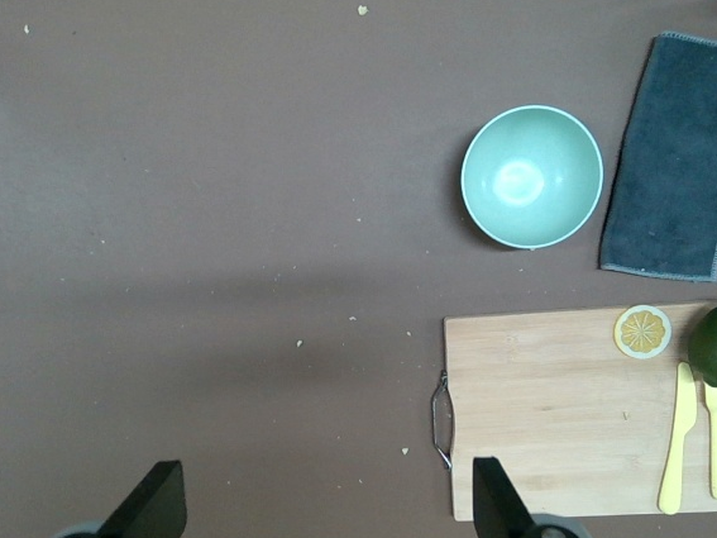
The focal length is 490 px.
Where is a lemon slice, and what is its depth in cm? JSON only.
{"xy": [644, 332], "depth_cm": 51.2}
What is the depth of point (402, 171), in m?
0.518
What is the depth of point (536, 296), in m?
0.529
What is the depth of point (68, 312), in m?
0.556
